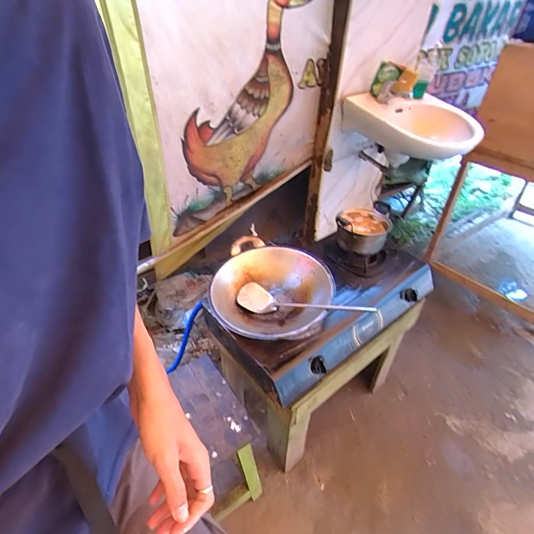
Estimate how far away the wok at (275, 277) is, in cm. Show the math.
Edges: (209, 288), (334, 288)
Real size ~ 34.5 cm
Size in the image = 334 - 209 = 125 px
Focal length ~ 350 px
Distance = focal length * real size / size in the image = 350 * 34.5 / 125 = 96.6 cm
